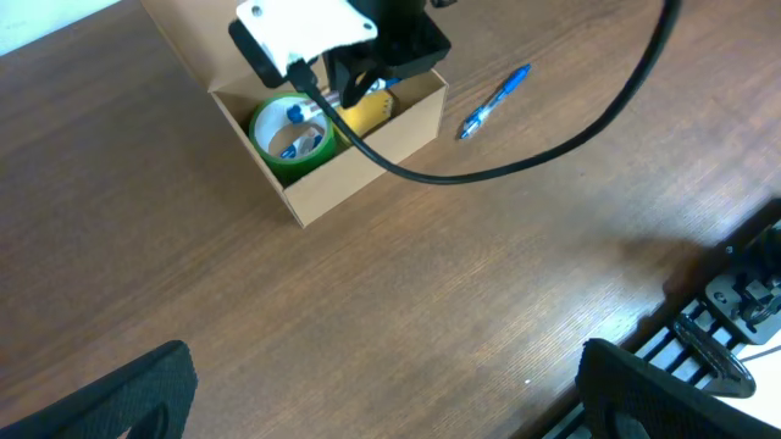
Q1. In the end effector frame, what up/down move lines me up with the cardboard box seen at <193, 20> (inches)? Tell me briefly.
A1. 3.1 inches up.

Q2. With respect to the gripper, is the cardboard box located on the left or on the right? Tell me briefly.
A2. Left, I think.

Q3. Need depth of the tape roll seen at <270, 122> from the camera. In inches, please. Tell me briefly.
A3. About 17.8 inches.

Q4. teleop check: sideways distance from claw to the pen seen at <476, 120> (inches)? Tell me briefly.
A4. 4.1 inches right, approximately.

Q5. How far left or right of the fingertips is the tape roll seen at <270, 122> (inches)? Tell me briefly.
A5. About 5.4 inches left, I think.

Q6. Tell me the along-axis distance from the gripper's tips to the cardboard box. In inches, please. Tell me briefly.
A6. About 14.2 inches, forward only.

